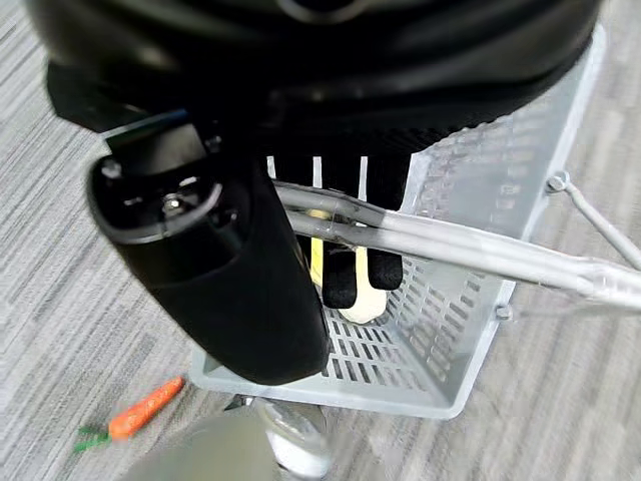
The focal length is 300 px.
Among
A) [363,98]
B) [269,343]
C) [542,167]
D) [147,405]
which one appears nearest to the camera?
[363,98]

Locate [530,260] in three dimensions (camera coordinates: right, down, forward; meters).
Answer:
(0.079, 0.004, 0.113)

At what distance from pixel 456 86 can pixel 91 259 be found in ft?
2.622

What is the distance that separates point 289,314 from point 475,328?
27.7 centimetres

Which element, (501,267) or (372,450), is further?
(372,450)

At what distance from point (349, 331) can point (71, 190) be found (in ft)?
2.404

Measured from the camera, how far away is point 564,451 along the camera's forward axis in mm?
554

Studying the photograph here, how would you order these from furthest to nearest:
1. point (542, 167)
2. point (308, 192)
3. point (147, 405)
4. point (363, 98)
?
1. point (147, 405)
2. point (542, 167)
3. point (308, 192)
4. point (363, 98)

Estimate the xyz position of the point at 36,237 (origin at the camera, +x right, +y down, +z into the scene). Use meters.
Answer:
(-0.634, -0.028, 0.674)

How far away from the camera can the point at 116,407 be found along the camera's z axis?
571 mm

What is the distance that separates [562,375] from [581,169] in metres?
0.467

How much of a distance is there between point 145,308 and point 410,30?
0.707 metres

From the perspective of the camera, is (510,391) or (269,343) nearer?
(269,343)

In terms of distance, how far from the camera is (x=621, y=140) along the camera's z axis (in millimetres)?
717

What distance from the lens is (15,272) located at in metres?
0.653

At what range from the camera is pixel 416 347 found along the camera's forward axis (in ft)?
1.230

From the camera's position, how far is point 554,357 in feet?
1.967

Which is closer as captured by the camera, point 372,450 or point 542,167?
point 542,167

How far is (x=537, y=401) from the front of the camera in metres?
0.578

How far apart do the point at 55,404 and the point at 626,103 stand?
57.55 inches

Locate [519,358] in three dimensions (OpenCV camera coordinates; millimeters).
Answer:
(400, 215, 600)

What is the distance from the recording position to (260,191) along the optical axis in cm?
6.1

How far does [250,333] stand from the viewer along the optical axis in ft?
0.234
